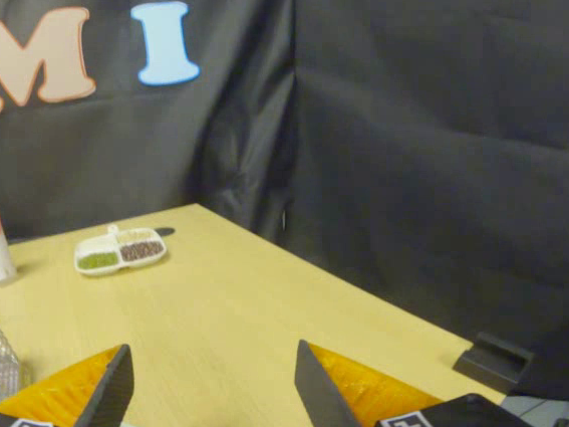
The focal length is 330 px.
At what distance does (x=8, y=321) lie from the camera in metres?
0.29

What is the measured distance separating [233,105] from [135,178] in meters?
0.37

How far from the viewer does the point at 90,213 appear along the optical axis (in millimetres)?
761

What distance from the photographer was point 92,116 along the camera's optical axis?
706 millimetres

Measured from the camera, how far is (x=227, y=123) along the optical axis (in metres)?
0.91

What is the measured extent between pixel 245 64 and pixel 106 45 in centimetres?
40.7

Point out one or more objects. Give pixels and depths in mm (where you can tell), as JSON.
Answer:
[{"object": "wooden table", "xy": [221, 301], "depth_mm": 382}, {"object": "small black block", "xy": [492, 363]}, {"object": "white divided dish", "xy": [118, 250], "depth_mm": 489}]

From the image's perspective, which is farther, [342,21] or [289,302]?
[342,21]

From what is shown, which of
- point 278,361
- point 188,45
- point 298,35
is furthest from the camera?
point 298,35

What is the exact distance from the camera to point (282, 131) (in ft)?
3.29

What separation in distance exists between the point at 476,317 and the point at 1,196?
1.24m

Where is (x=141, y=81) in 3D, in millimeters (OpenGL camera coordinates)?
(-364, 414, -757)

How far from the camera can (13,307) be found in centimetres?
31.7

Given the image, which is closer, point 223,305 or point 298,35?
point 223,305

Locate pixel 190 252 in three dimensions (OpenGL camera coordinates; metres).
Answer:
(-0.153, -0.074, -0.516)

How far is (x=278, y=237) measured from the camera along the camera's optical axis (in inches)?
43.52

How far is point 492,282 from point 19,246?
3.486ft

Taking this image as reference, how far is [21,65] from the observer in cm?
54.5
